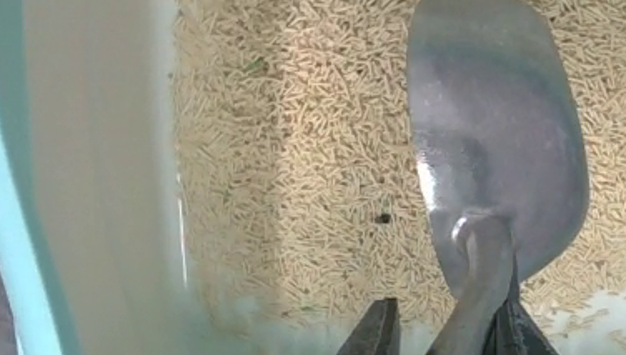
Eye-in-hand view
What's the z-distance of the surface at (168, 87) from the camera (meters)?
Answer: The surface at (168, 87) sits about 0.394 meters away.
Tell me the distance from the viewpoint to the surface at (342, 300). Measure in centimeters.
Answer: Roughly 38.7 centimeters.
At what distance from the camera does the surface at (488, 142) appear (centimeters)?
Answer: Around 16.4 centimeters.
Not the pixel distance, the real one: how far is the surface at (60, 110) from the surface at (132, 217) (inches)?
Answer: Around 3.2 inches, point to point.
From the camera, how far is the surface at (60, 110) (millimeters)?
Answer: It's 352 millimeters away.
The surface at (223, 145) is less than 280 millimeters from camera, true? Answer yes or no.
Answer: No.
